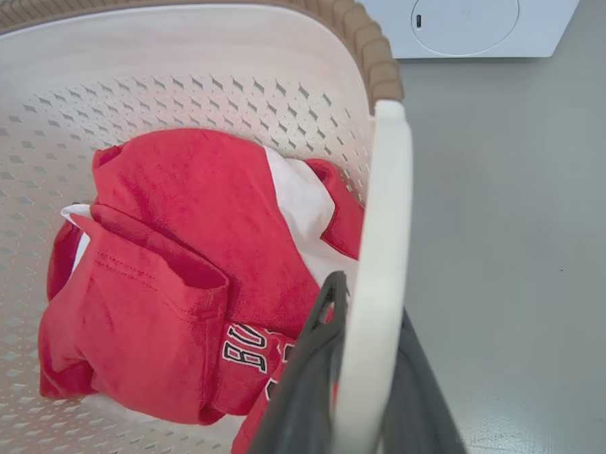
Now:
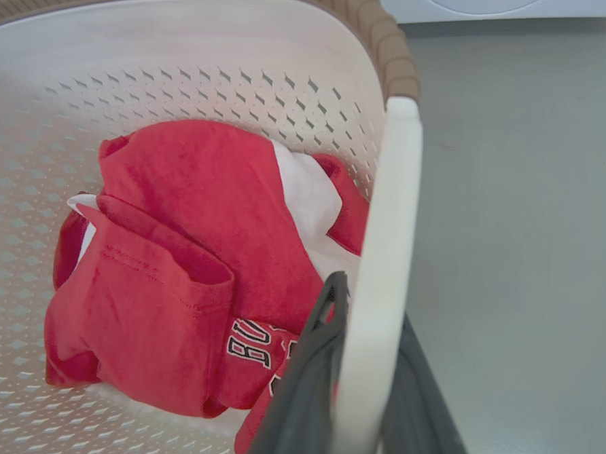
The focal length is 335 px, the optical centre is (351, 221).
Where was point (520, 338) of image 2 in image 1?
[475, 216]
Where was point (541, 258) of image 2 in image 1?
[486, 175]
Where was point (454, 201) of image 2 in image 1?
[440, 148]
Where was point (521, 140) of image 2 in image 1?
[475, 114]
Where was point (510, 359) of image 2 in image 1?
[470, 227]
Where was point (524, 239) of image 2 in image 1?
[477, 166]
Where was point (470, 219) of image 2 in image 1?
[448, 157]
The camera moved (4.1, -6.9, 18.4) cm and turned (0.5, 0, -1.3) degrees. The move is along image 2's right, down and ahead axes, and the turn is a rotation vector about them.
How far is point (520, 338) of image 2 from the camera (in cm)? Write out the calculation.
Same point in image 1: (475, 216)
Lens distortion: small
With the camera's turn undone = (475, 216) rotated by (-0.5, 0, 1.3) degrees = (475, 222)
Disparity in y = 222 − 338 = -116 px
Pixels from centre = 222 − 221 = 1 px
Depth = (focal length × move down − pixels from centre × move ahead) ÷ disparity = (335 × (-6.9) − 1 × 18.4) ÷ (-116) = (-2311.5 − 18.4) ÷ (-116) = -2329.9 ÷ (-116) = 20.1 cm
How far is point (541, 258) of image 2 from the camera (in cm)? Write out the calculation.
Same point in image 1: (486, 175)
Lens distortion: small
With the camera's turn undone = (486, 175) rotated by (-0.5, 0, 1.3) degrees = (487, 181)
Disparity in y = 181 − 258 = -77 px
Pixels from centre = 181 − 221 = -40 px
Depth = (focal length × move down − pixels from centre × move ahead) ÷ disparity = (335 × (-6.9) − (-40) × 18.4) ÷ (-77) = (-2311.5 − (-736)) ÷ (-77) = -1575.5 ÷ (-77) = 20.5 cm
